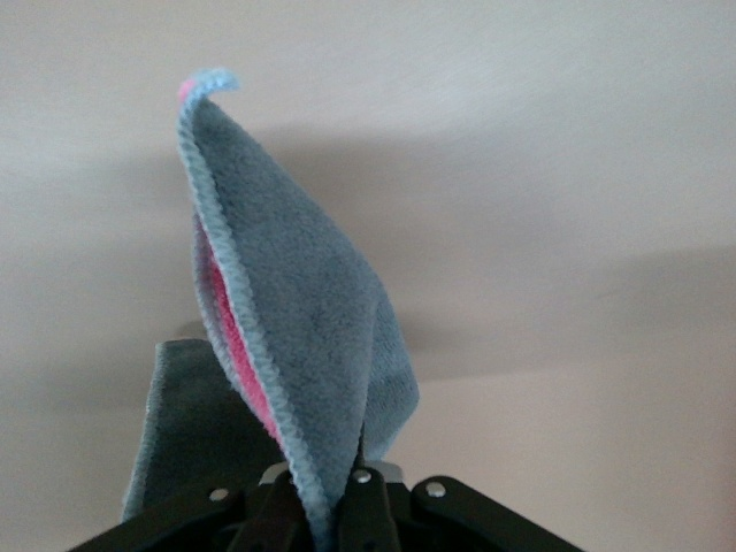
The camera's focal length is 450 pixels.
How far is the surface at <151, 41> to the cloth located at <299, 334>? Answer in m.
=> ~0.189 meters.
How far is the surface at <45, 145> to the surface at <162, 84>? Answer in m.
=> ~0.074 meters.
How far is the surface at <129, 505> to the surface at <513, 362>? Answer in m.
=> ~0.211 meters.
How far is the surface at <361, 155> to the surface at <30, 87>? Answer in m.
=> ~0.173 meters.
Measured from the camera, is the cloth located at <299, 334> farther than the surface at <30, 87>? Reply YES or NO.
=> NO.
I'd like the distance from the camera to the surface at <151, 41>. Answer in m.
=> ~0.219 meters.
